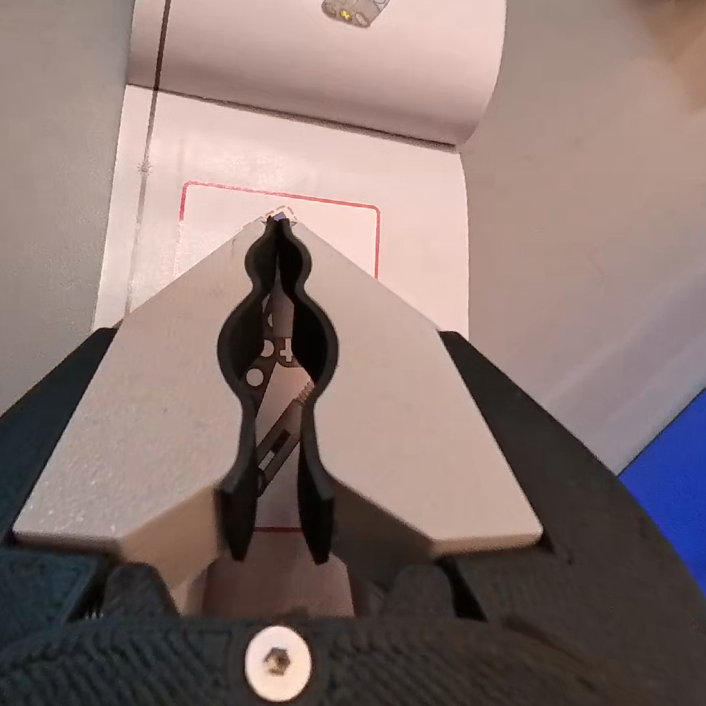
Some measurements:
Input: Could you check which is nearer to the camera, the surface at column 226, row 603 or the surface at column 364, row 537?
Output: surface at column 364, row 537
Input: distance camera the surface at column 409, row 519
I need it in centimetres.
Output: 7.0
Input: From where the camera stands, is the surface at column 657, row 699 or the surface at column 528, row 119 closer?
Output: surface at column 657, row 699
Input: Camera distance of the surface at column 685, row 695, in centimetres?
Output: 6.1
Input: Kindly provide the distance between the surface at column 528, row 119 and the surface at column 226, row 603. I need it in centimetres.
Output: 17.3
